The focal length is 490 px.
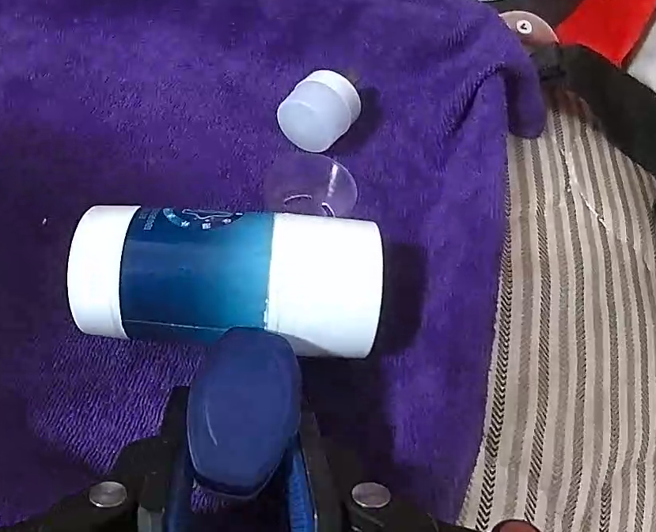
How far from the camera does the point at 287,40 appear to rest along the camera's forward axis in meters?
0.181

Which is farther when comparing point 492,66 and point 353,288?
point 492,66

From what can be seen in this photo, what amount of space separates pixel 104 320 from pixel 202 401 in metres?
0.034

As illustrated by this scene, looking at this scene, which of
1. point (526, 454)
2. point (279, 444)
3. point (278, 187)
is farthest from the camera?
point (278, 187)

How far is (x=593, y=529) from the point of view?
0.405 ft

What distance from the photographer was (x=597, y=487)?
0.130 metres

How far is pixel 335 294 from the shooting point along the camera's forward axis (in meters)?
0.108

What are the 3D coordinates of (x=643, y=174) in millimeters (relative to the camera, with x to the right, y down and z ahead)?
(158, -45, 201)

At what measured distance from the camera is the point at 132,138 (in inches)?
6.48

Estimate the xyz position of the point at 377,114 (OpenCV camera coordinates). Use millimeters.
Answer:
(20, -57, 178)

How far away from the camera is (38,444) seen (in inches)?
4.41

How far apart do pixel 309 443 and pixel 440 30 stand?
0.494 ft

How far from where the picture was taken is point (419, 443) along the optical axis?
10.4cm

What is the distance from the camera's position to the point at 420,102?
0.573 ft

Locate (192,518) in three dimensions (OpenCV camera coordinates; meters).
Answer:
(-0.032, 0.064, 0.108)

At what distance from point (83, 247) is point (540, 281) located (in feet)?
0.480

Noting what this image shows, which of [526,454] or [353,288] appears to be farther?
[526,454]

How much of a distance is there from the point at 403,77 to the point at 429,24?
0.93 inches

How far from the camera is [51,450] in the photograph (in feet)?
0.367

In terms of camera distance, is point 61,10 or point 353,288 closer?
point 353,288

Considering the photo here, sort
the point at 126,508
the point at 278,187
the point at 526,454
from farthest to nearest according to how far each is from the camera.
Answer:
the point at 278,187 → the point at 526,454 → the point at 126,508

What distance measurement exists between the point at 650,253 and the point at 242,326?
0.580 feet

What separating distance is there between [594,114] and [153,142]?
19.8cm
